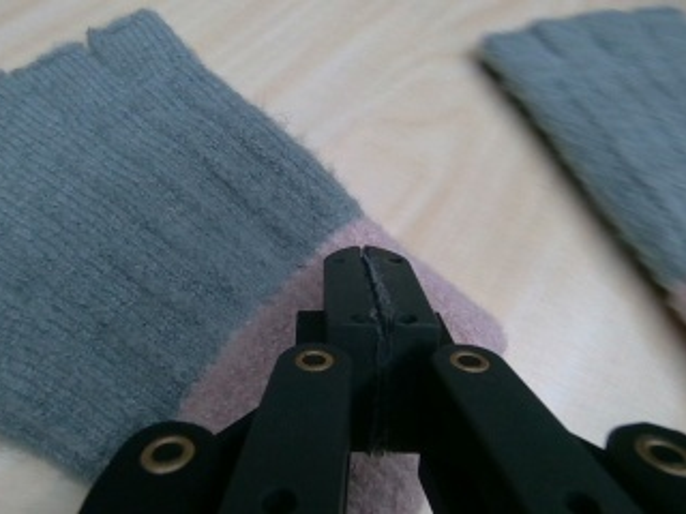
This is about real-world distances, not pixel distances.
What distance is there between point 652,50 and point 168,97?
0.177 m

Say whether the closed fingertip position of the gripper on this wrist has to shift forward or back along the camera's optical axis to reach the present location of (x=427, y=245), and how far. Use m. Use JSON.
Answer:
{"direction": "forward", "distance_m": 0.023}

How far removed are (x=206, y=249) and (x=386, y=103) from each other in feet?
0.278

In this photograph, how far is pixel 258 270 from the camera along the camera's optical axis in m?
0.106

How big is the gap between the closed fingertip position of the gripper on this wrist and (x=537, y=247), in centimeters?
6.2

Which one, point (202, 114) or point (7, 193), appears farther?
point (202, 114)

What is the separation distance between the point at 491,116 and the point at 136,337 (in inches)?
5.23

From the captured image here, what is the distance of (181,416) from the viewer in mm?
89

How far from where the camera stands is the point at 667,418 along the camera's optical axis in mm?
128

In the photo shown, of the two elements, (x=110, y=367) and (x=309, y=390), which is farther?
(x=110, y=367)

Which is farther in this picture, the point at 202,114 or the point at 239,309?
the point at 202,114

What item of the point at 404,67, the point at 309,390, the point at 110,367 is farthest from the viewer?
the point at 404,67

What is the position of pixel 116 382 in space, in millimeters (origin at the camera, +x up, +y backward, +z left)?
(-24, -88, 44)

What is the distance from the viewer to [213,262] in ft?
0.340

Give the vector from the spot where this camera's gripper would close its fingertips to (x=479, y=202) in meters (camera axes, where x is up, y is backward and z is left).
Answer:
(0.024, -0.032, -0.038)

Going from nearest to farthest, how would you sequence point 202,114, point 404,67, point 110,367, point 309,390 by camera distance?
point 309,390 < point 110,367 < point 202,114 < point 404,67

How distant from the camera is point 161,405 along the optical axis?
0.291 feet

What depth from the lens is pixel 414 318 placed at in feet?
0.259

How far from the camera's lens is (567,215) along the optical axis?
150mm

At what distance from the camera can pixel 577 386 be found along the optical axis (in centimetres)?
12.7

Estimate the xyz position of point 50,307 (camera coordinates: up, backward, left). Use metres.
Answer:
(-0.010, -0.092, 0.060)

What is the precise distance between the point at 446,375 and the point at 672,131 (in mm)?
140

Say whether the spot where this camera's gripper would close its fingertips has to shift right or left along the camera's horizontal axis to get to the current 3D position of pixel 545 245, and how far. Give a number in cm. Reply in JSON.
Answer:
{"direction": "right", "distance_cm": 5.7}

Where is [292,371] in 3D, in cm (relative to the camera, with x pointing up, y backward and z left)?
(-1.7, -6.9, 0.8)

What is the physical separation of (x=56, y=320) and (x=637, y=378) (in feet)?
0.479

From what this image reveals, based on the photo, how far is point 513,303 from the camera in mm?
134

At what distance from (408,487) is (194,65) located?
0.137 m
